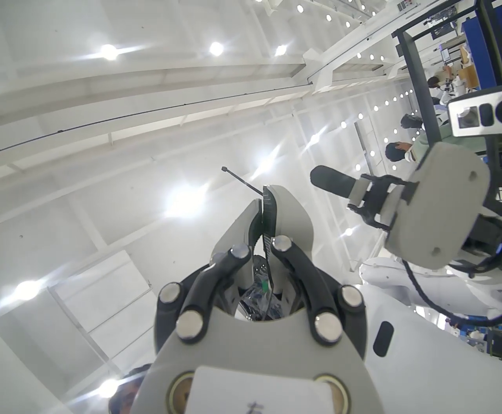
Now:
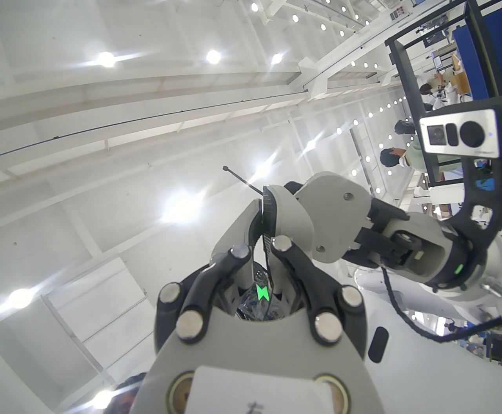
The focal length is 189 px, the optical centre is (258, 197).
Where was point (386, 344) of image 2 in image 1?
[391, 338]
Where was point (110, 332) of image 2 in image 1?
[115, 323]
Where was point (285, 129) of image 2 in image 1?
[289, 123]
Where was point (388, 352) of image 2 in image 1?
[392, 347]
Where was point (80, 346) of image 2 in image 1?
[86, 337]
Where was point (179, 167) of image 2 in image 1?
[182, 161]
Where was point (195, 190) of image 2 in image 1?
[198, 184]
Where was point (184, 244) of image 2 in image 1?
[187, 237]
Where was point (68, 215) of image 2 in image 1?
[73, 208]
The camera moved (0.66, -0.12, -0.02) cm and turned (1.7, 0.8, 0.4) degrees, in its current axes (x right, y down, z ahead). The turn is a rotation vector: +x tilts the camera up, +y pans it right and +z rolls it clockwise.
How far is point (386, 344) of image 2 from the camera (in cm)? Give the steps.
Same point in image 1: (391, 338)
Lens distortion: too large to triangulate
Depth ~ 32.4 cm
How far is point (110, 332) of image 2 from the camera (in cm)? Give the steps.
Same point in image 1: (115, 323)
Lens distortion: too large to triangulate
Depth ~ 482.8 cm
